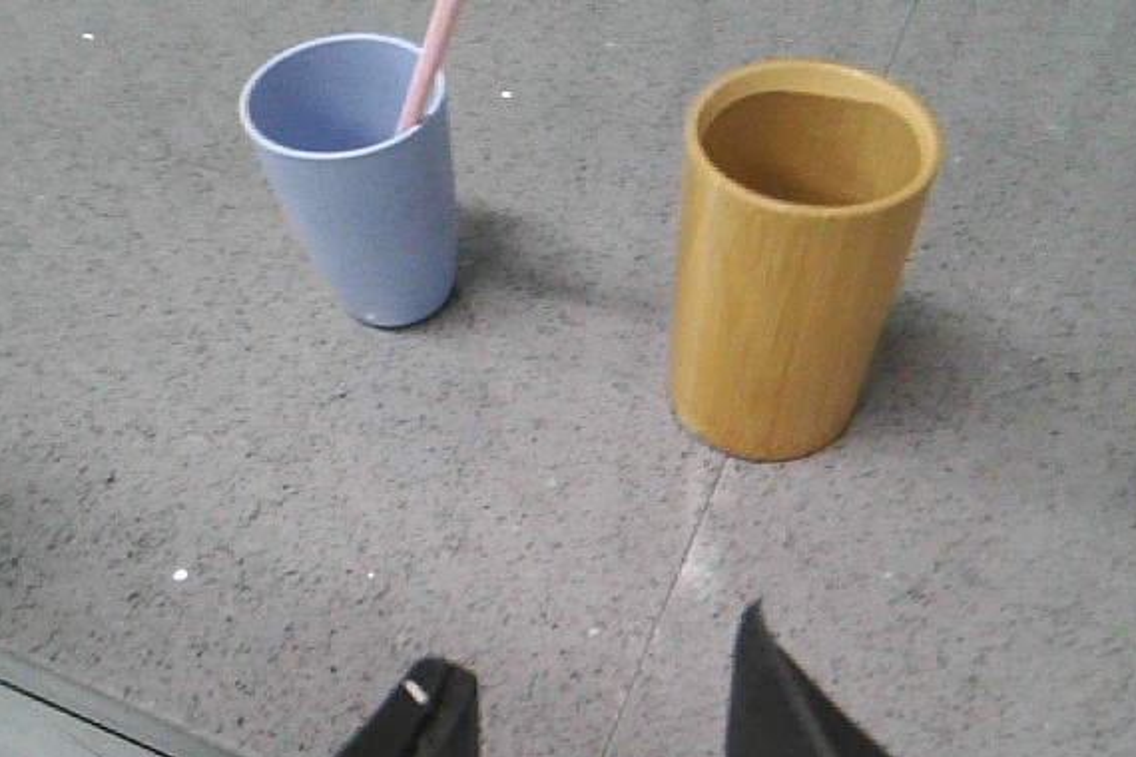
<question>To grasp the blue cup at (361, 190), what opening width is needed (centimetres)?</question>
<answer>7cm.</answer>
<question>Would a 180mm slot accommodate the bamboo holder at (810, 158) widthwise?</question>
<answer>Yes.</answer>
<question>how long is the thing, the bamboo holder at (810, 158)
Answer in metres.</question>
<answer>0.15m.</answer>
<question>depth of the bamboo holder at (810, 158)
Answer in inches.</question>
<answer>14in.</answer>
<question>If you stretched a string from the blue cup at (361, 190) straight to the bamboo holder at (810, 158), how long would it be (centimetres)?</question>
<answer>17cm.</answer>
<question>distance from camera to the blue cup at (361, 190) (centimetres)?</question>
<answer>37cm.</answer>
